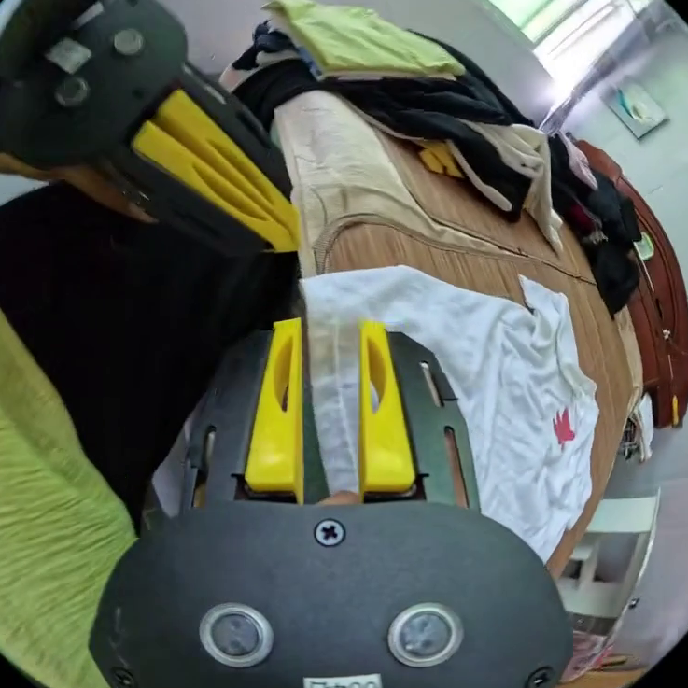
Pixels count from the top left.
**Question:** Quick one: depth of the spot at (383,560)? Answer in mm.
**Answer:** The spot at (383,560) sits about 42 mm away.

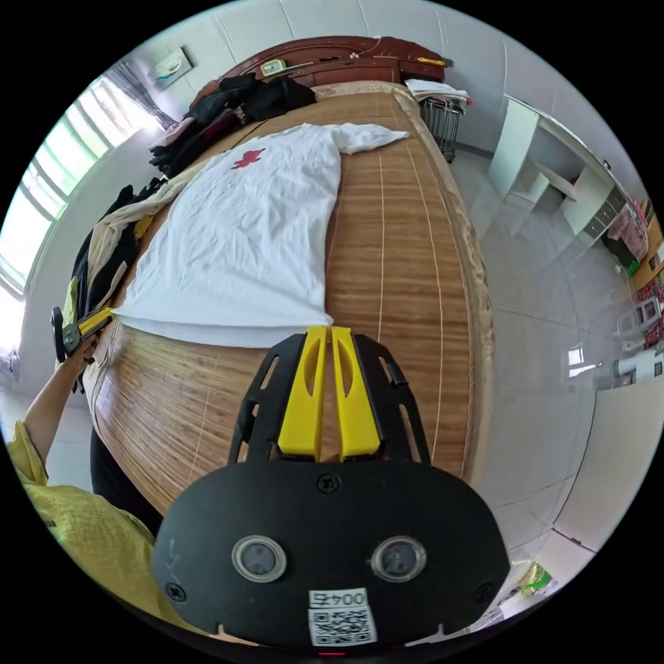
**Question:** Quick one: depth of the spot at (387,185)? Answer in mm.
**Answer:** The spot at (387,185) sits about 254 mm away.

